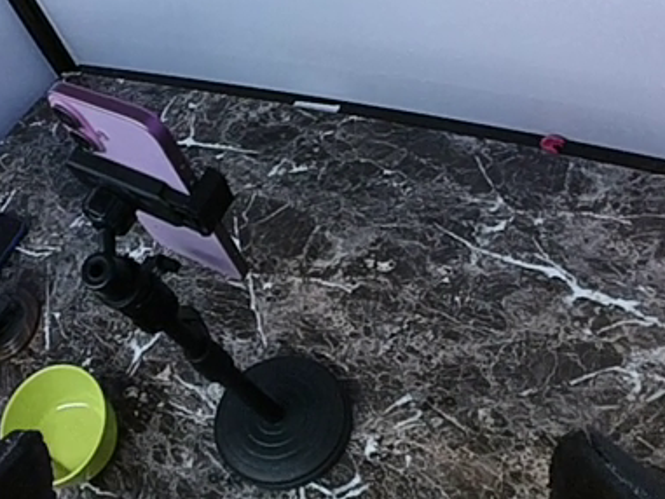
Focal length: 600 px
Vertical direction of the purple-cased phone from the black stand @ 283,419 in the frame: up
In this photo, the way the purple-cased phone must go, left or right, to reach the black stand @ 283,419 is right.
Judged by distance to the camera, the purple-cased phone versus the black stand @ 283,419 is closer.
